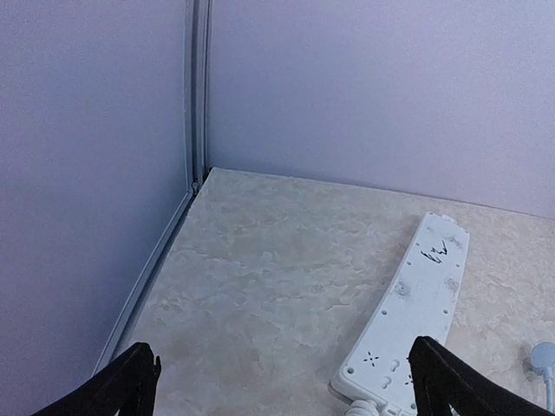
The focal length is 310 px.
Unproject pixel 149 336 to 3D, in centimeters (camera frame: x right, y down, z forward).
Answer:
(-12.1, 12.0, 25.4)

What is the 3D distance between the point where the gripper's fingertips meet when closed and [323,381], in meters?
0.181

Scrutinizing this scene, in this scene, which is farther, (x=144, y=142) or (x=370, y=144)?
(x=370, y=144)

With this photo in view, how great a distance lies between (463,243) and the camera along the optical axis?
1.200 ft

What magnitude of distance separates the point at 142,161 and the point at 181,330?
19.8cm

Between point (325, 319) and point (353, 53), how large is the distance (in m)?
0.364

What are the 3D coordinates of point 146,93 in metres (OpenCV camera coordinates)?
(-0.154, -0.135, 0.319)

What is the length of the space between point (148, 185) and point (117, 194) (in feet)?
0.253

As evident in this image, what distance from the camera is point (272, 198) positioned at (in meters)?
0.461

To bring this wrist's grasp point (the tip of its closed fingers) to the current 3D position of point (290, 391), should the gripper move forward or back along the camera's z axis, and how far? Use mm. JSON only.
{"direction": "forward", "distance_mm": 135}

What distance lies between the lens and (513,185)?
483 mm

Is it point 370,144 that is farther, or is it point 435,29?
point 370,144

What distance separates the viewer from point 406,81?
0.416 metres

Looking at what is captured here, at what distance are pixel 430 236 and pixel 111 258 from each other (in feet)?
1.256

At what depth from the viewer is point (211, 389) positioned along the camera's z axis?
0.729 ft

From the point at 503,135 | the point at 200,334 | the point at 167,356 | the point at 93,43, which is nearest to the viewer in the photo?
the point at 93,43

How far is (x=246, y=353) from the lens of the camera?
0.841 ft

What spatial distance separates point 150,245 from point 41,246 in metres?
0.199

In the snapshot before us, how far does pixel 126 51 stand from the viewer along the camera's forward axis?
9.99 inches

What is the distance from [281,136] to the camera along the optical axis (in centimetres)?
49.2

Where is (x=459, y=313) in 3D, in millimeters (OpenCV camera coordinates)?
(214, 124, 305)

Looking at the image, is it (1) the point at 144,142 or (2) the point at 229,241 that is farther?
(2) the point at 229,241

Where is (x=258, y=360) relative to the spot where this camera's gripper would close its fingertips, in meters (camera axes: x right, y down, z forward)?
(-0.019, 0.085, 0.156)

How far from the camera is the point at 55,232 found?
0.191 meters

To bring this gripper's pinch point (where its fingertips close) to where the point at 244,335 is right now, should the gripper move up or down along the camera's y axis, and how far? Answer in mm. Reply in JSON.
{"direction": "down", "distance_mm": 69}

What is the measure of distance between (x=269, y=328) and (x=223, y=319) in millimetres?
46

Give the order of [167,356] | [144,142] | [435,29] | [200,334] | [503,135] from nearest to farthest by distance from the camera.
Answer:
[167,356]
[200,334]
[144,142]
[435,29]
[503,135]
